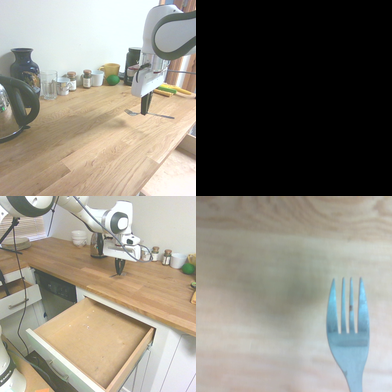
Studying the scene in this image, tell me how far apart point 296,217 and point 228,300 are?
0.091 m

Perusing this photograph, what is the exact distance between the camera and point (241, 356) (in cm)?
21.3

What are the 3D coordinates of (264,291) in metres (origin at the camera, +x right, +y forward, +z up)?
(-0.025, 0.213, 0.002)

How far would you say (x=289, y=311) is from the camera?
21.2cm

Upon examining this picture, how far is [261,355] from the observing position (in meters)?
0.213

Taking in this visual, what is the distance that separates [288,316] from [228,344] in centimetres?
5.6

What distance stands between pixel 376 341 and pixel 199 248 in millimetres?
168

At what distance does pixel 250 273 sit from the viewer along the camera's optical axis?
212mm

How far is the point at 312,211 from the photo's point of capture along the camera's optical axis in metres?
0.208

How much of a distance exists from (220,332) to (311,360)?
0.268 ft

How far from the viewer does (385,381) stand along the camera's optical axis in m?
0.209

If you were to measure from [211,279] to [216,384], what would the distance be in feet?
0.290

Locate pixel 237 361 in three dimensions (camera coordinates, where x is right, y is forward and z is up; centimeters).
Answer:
(-4.8, 21.3, -5.7)

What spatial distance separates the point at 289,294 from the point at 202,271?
3.03 inches

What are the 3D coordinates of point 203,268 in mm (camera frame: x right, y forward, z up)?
(-77, 213, 22)

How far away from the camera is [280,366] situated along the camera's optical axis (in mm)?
213

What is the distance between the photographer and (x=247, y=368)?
213 millimetres

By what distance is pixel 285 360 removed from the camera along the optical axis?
213 millimetres
